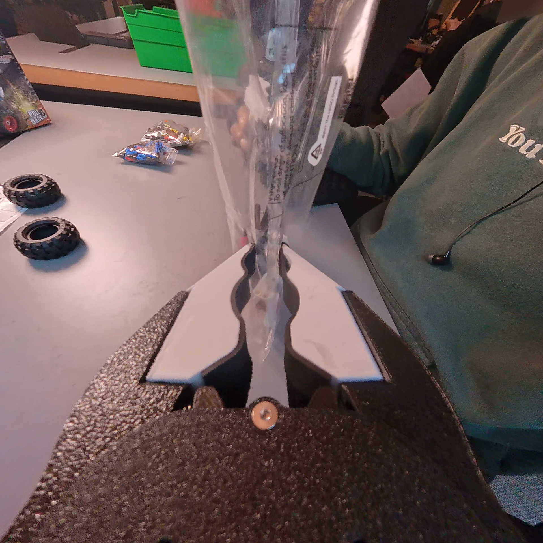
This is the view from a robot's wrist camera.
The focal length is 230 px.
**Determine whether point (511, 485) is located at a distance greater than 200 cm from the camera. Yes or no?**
No

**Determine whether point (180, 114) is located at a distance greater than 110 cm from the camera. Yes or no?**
No

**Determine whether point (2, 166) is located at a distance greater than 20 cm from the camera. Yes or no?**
Yes

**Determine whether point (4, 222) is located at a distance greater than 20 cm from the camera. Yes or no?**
Yes

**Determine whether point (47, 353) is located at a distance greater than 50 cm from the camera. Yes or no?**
No

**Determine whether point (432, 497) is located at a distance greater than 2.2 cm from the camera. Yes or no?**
Yes

